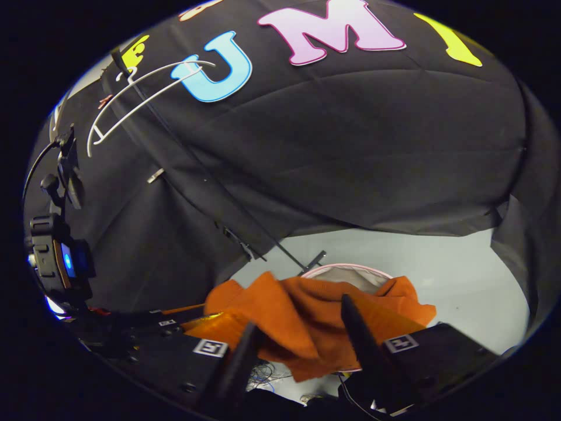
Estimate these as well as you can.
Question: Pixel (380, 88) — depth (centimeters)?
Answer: approximately 36.2 centimeters

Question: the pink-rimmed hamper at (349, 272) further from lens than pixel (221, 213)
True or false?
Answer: false

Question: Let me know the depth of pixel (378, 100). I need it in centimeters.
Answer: approximately 39.7 centimeters

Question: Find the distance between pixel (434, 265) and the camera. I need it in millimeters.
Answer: approximately 634 millimeters

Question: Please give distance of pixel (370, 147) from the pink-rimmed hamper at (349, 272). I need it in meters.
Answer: approximately 0.466 meters

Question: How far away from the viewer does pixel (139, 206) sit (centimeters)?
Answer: approximately 81.1 centimeters

